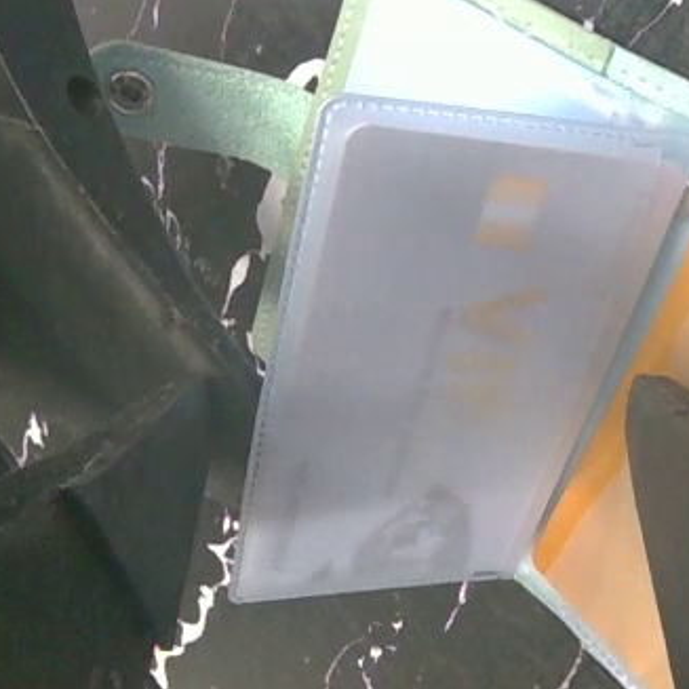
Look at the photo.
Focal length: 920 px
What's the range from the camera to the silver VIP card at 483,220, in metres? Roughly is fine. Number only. 0.14
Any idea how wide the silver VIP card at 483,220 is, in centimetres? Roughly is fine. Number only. 6
